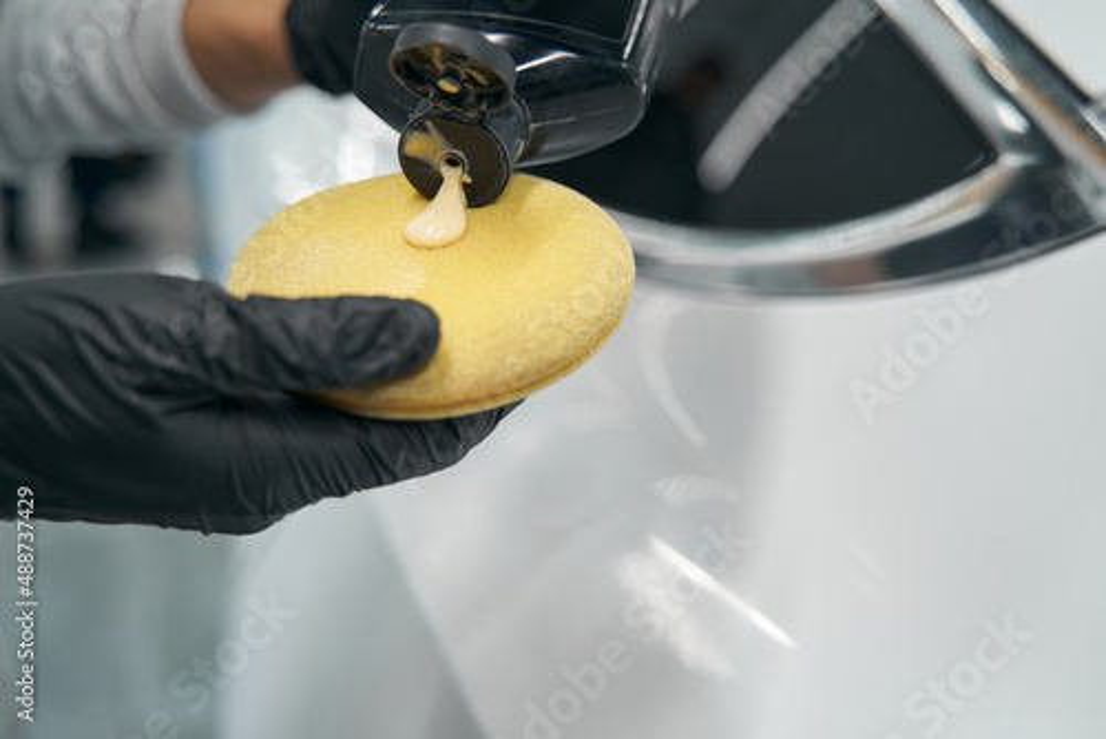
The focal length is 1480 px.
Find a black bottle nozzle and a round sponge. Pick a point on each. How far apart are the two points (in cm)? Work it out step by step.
Black bottle nozzle: at (458, 109), depth ≈ 37.8 cm
Round sponge: at (472, 286), depth ≈ 37.5 cm
Gap across the image ≈ 4.6 cm
Depth gap = 37.8 - 37.5 = 0.3 cm
Total distance = sqrt(gap across the image^2 + depth gap^2) = sqrt(4.6^2 + 0.3^2) = 4.6 cm
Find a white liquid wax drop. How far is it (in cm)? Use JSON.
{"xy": [443, 213], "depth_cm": 39.0}
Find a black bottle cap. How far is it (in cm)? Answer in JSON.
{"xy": [454, 69], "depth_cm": 36.5}
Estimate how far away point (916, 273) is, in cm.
47.4
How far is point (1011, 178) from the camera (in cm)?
45.8
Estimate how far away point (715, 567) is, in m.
0.46
